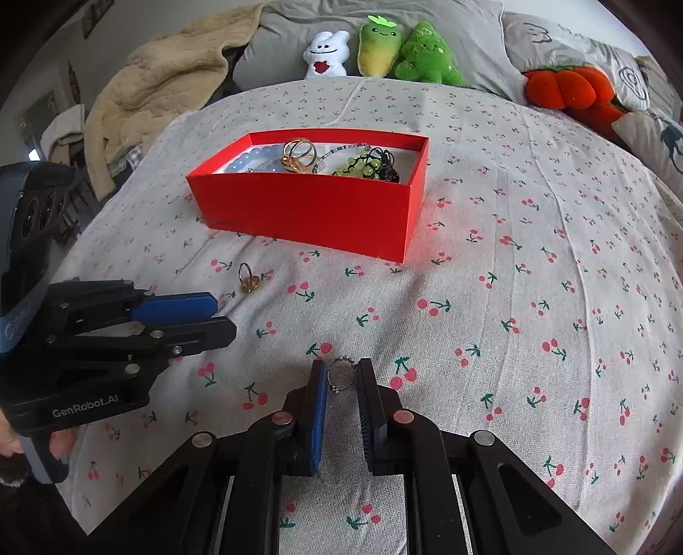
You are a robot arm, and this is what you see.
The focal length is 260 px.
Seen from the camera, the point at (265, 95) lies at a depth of 40.3 centimetres.
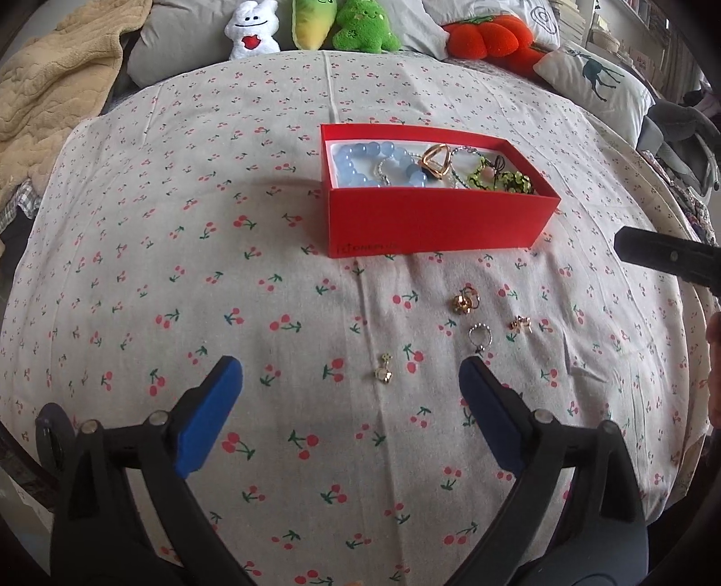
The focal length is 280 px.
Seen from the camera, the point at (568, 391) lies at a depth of 13.1 centimetres.
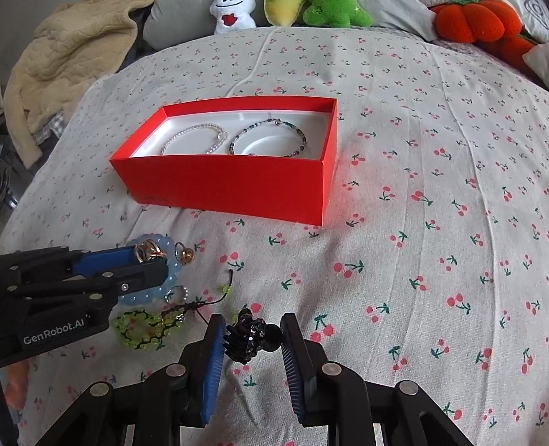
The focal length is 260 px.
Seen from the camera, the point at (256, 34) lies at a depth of 40.5 centimetres.
